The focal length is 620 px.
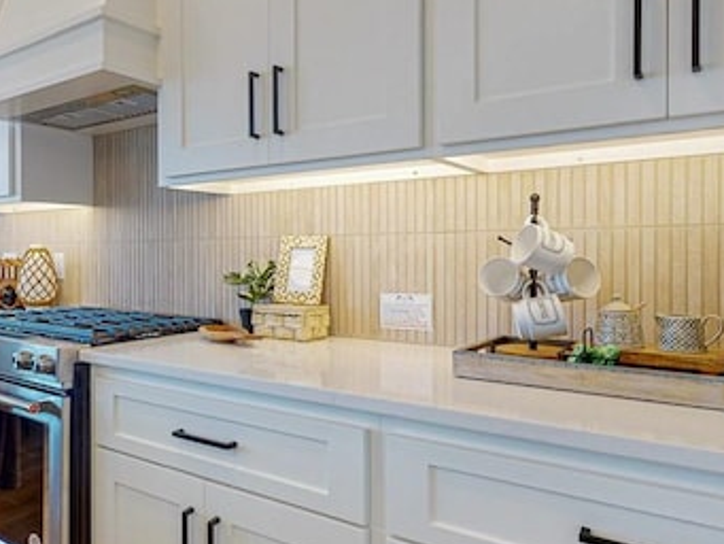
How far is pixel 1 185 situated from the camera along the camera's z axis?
7.53ft

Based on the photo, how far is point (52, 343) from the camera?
1.66m

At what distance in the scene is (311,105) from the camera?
1.51m

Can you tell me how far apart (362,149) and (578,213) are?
55 centimetres

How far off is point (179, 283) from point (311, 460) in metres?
1.22

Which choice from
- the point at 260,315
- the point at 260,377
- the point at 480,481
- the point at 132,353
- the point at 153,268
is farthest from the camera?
the point at 153,268

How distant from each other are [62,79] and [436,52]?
111cm

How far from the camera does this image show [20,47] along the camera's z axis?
181 cm

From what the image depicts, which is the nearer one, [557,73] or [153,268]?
[557,73]

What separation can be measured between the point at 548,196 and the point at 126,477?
4.22ft

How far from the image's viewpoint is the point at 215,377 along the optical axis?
136cm

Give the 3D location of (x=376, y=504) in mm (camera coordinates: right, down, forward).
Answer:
(22, 438, 1180)

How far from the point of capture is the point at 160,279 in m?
2.32

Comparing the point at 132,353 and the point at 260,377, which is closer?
the point at 260,377

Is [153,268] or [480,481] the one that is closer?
[480,481]

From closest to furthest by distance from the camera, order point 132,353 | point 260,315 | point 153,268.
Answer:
point 132,353 → point 260,315 → point 153,268

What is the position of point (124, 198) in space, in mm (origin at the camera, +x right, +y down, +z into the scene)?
(-977, -299, 2421)

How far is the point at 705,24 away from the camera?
1.10 meters

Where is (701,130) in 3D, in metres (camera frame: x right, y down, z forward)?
(0.59, -0.25, 1.14)

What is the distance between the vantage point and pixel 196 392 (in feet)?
4.64

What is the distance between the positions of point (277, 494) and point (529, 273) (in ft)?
2.38

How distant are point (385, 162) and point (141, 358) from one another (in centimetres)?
78

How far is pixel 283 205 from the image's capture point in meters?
2.00
